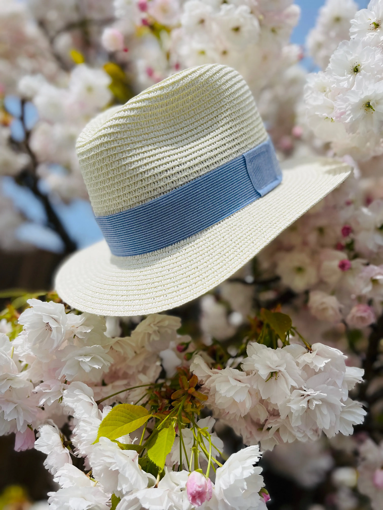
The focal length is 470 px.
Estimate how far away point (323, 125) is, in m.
0.533
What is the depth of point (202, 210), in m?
0.467
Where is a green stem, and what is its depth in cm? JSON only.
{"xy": [121, 392], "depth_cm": 47.0}
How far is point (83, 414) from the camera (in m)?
0.396
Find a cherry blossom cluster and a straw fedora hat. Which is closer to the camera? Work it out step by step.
Cherry blossom cluster: at (284, 394), depth ≈ 39.5 cm
Straw fedora hat: at (182, 195), depth ≈ 45.8 cm
Depths: 39.5 < 45.8
Closer to the camera: cherry blossom cluster
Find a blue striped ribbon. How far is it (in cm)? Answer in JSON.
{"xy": [192, 204], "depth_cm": 46.3}
